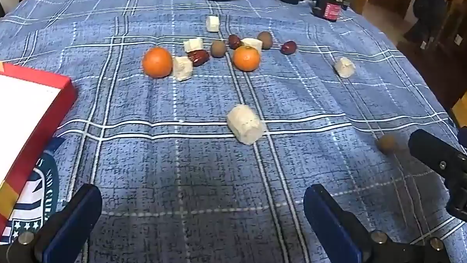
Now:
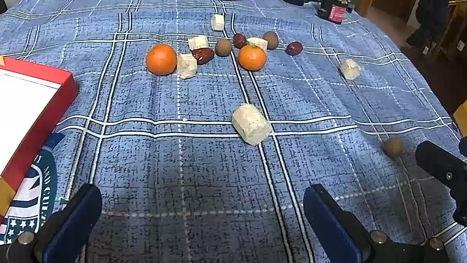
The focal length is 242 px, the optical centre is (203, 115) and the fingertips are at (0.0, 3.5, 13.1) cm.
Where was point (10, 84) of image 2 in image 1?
[10, 89]
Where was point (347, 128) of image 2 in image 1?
[341, 126]
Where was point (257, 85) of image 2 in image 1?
[252, 85]
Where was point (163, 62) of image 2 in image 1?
[159, 65]
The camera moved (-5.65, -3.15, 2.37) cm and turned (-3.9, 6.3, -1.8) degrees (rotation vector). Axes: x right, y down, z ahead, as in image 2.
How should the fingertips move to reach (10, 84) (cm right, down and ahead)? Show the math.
Match in image 1: (10, 89)
Lens distortion: too large to triangulate
Depth ≈ 21.9 cm
Right of the camera ≈ -23.1 cm
Down from the camera ≈ -3.7 cm
Offset = (right, down, depth) − fingertips = (-23.1, -3.7, 21.9) − (0.0, 3.5, 13.1) = (-23.1, -7.2, 8.8) cm
Between the fingers? no
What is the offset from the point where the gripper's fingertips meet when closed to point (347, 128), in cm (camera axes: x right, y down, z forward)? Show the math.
Match in image 1: (341, 126)
Lens distortion: too large to triangulate
Depth ≈ 21.3 cm
Right of the camera ≈ 14.7 cm
Down from the camera ≈ 1.3 cm
Offset = (right, down, depth) − fingertips = (14.7, 1.3, 21.3) − (0.0, 3.5, 13.1) = (14.7, -2.2, 8.2) cm
Between the fingers? no
